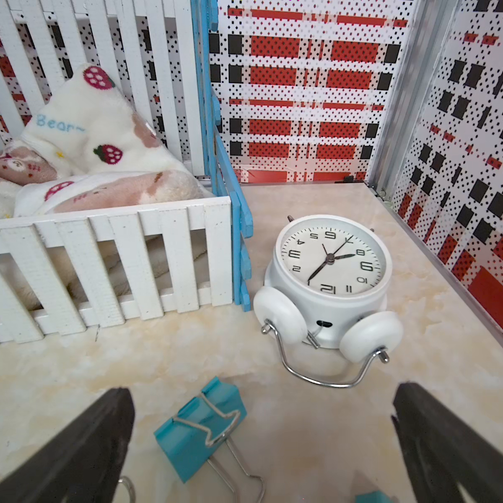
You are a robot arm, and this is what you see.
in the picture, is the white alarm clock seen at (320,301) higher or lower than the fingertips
In the picture, the white alarm clock seen at (320,301) appears higher than the fingertips.

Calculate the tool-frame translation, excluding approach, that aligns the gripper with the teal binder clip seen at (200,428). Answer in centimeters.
Aligning the claw with the teal binder clip seen at (200,428) in the gripper frame takes 3.6 cm left and 7.5 cm down.

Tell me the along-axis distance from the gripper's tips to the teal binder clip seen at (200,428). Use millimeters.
The teal binder clip seen at (200,428) lies ahead of the gripper tips, along the gripper axis, by 41 mm.

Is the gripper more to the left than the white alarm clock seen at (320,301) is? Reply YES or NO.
YES

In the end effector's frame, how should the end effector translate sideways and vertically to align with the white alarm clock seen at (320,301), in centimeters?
The alignment correction needed for the white alarm clock seen at (320,301) in gripper coordinates is 4.5 cm right and 4.2 cm down.

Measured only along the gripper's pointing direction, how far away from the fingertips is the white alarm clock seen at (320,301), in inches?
The fingertips would draw level with the white alarm clock seen at (320,301) after a forward move of 4.4 in.

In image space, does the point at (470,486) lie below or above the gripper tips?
The point at (470,486) appears below the gripper tips in the frame.

